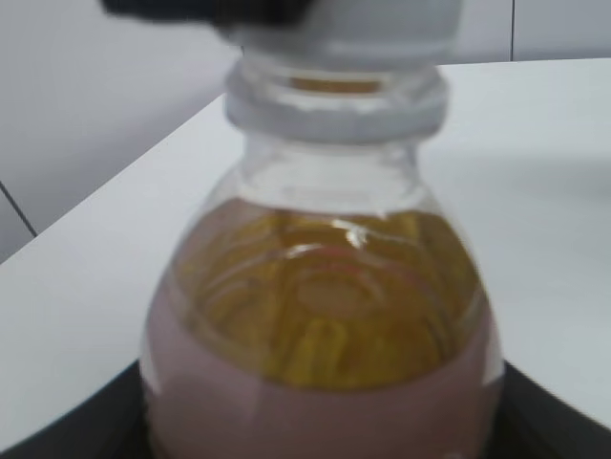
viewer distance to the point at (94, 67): 56.3 cm
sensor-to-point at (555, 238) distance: 30.9 cm
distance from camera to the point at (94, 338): 31.3 cm
